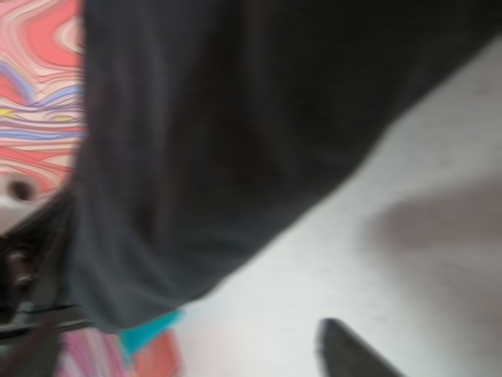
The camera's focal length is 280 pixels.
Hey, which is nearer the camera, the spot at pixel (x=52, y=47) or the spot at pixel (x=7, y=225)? the spot at pixel (x=7, y=225)
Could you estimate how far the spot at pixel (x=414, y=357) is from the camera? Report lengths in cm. 12.4 cm
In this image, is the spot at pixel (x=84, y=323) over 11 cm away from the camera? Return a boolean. true
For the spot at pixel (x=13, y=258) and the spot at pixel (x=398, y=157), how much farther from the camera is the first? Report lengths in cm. 6.4 cm
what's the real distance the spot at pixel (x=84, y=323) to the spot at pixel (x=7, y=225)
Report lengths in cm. 10.8 cm
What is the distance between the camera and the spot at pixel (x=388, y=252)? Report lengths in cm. 12.0 cm
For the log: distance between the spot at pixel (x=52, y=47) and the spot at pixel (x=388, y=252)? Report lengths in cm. 53.4 cm
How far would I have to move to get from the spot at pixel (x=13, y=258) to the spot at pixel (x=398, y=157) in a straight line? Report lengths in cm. 23.5 cm
